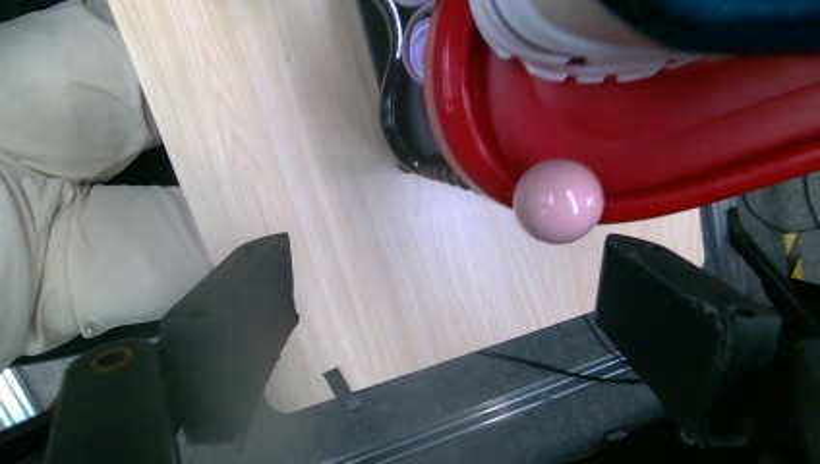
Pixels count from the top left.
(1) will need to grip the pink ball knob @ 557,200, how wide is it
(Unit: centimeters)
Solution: 3.0 centimeters
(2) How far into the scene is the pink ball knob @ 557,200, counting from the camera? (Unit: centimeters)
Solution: 14.6 centimeters
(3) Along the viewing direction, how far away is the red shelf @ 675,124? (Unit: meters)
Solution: 0.161 meters
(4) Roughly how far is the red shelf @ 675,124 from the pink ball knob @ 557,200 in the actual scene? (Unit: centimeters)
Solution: 6.1 centimeters
